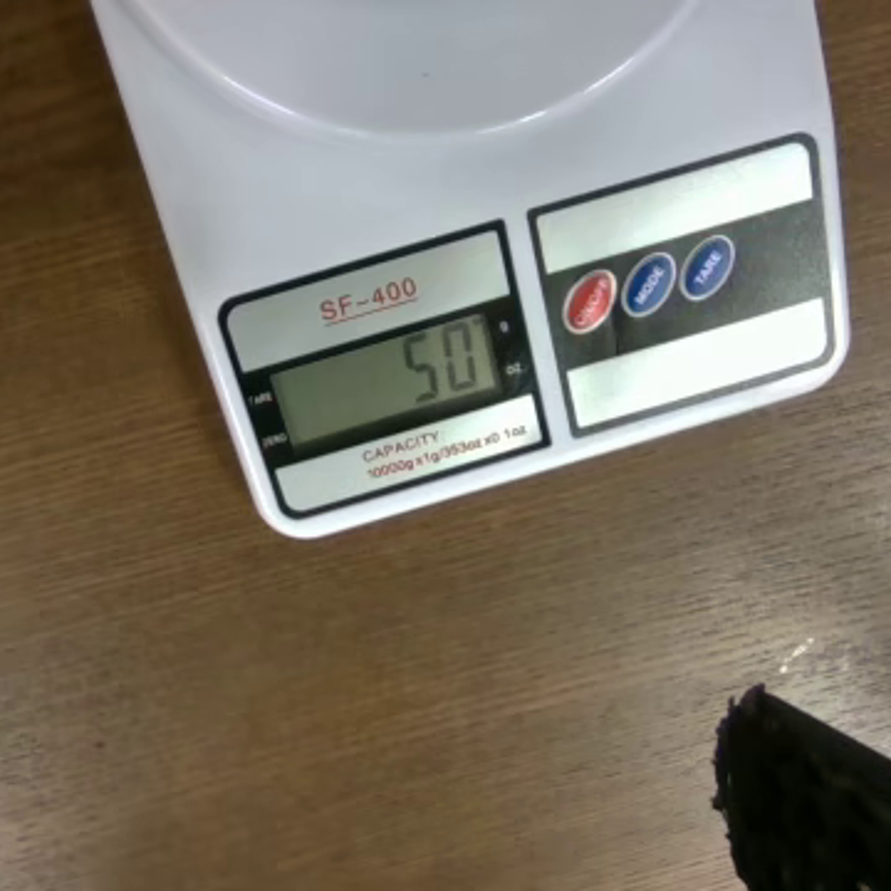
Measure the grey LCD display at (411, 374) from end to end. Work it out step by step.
Actual size ≈ 5.2 cm
Endpoints: (282, 410), (492, 352)
Apparent size = √((492 - 282)² + (410 - 352)²) = 218 px
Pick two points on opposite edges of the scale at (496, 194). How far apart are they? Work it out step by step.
Actual size ≈ 15.3 cm
Endpoints: (179, 276), (828, 87)
Apparent size = √((828 - 179)² + (276 - 87)²) = 676 px
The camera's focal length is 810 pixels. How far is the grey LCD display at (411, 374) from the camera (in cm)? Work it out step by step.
Depth = focal length · actual size / apparent size = 810 · 5.2 / 218 = 19.3 cm
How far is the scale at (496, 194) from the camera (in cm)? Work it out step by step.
Depth = focal length · actual size / apparent size = 810 · 15.3 / 676 = 18.3 cm
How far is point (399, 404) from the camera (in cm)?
19.2
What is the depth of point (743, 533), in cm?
22.1
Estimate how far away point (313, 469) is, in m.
0.20
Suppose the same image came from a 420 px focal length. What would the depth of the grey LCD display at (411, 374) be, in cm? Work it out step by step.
Depth = focal length · actual size / apparent size = 420 · 5.2 / 218 = 10.0 cm
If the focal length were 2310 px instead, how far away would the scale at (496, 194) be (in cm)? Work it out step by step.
Depth = focal length · actual size / apparent size = 2310 · 15.3 / 676 = 52.3 cm
